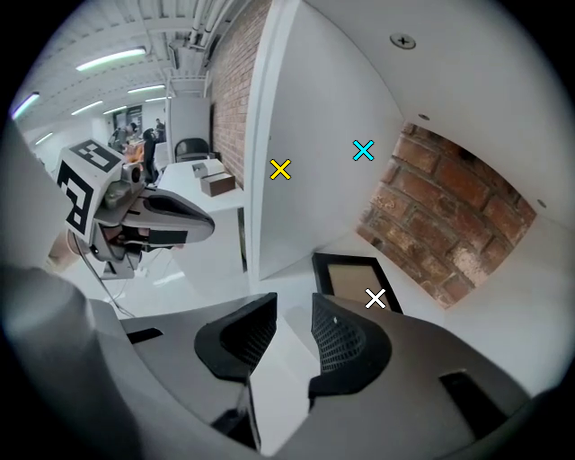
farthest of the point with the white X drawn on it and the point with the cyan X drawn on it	the point with the white X drawn on it
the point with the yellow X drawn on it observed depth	8.3 cm
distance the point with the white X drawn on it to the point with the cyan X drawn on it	18.7 cm
